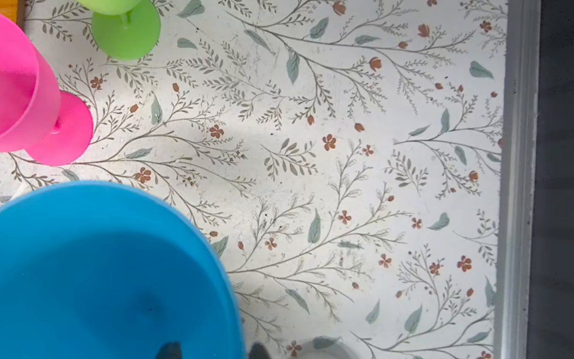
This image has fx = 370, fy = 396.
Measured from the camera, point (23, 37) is 0.21 meters away.
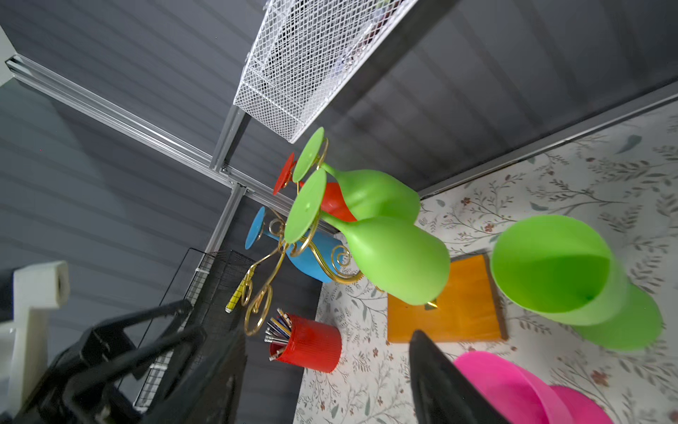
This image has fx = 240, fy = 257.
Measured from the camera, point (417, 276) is 0.25 meters away.
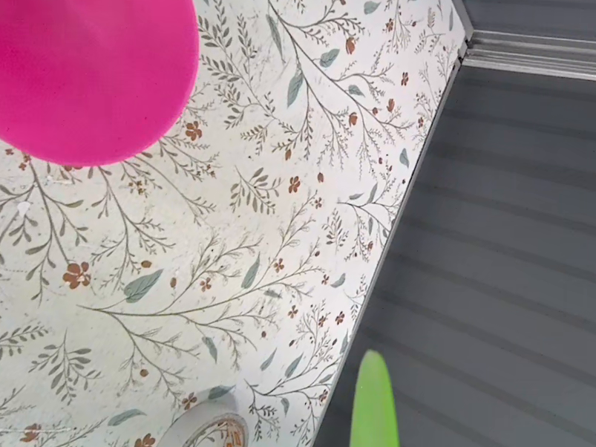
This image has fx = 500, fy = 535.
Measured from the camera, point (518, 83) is 0.72 meters away.
